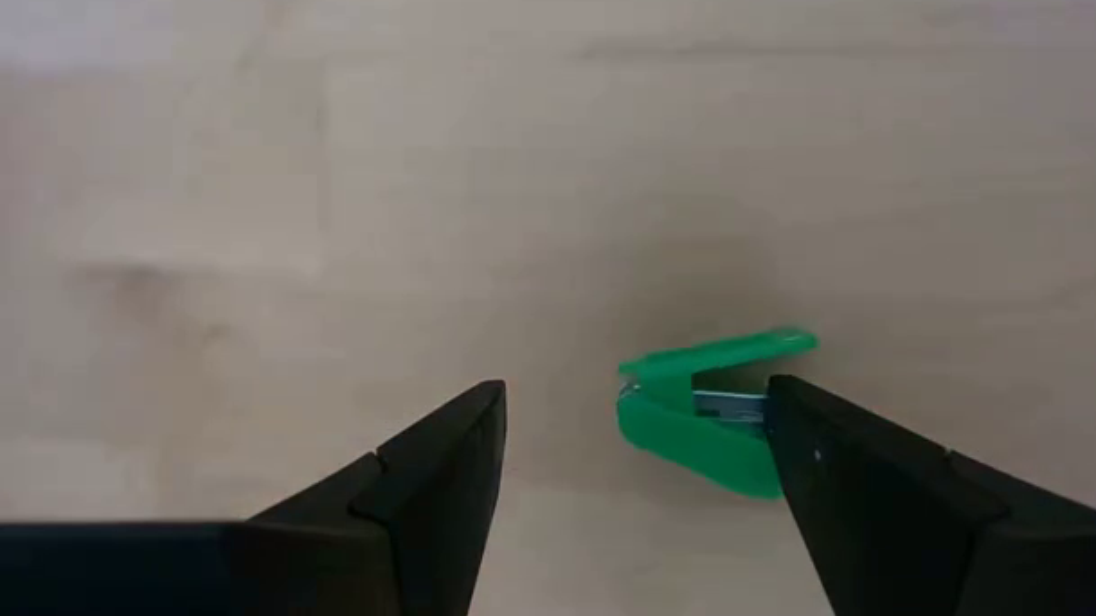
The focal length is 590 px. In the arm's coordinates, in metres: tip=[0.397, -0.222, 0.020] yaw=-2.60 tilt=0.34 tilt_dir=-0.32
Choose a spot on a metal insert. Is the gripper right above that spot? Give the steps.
Metal insert: at (735, 407)
Where the gripper would land: (640, 388)
Error right in the image ≈ 0.019 m
Error up in the image ≈ -0.003 m
Image right, in the arm's axes = (cos(yaw), sin(yaw)) = (cos(-2.60), sin(-2.60)) = (-0.857, -0.516)
Image up, in the arm's axes = (-sin(yaw), cos(yaw)) = (0.516, -0.857)
Move = error right * image right + error up * image up = 0.019 * (-0.857, -0.516) + (-0.003) * (0.516, -0.857) = (-0.018, -0.007) m
Target = tip + move = (0.397, -0.222) + (-0.018, -0.007) = (0.379, -0.229) m
Length of the move = sqrt((-0.018)^2 + (-0.007)^2) = 0.019 m
Lined up (within 0.02 m)? 0.019 < 0.02, so yes
